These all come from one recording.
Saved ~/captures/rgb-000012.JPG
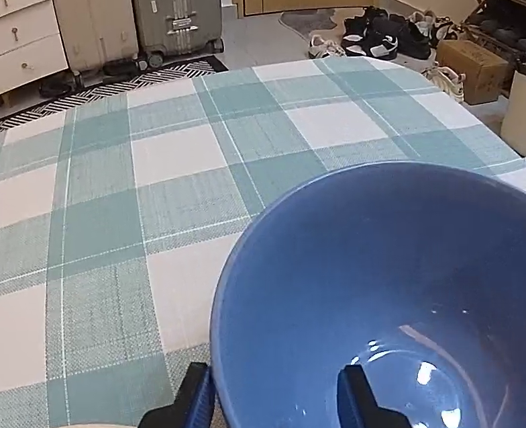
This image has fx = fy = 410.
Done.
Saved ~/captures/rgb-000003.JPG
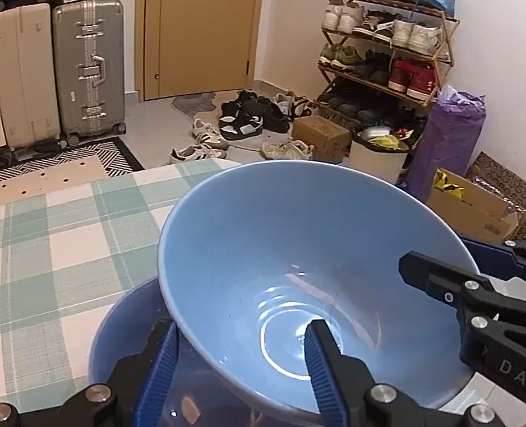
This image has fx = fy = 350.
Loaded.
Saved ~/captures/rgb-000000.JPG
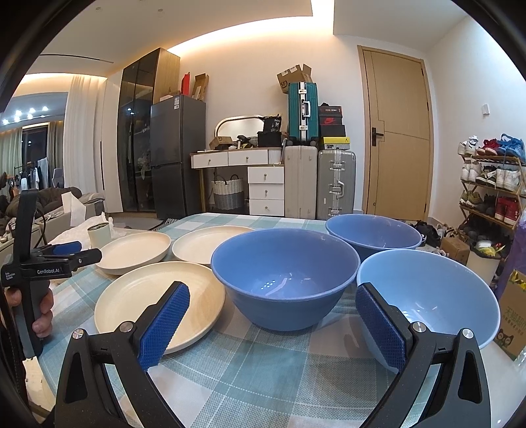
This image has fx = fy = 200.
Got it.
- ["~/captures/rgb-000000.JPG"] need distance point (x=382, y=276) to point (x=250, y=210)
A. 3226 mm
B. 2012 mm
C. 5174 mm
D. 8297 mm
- B.
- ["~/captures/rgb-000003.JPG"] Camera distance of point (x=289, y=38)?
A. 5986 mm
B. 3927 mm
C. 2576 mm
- C.
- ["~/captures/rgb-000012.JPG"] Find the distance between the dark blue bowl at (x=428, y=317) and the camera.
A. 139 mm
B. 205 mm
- B.
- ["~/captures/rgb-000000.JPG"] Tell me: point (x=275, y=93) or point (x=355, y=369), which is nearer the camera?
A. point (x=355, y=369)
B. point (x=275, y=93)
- A.
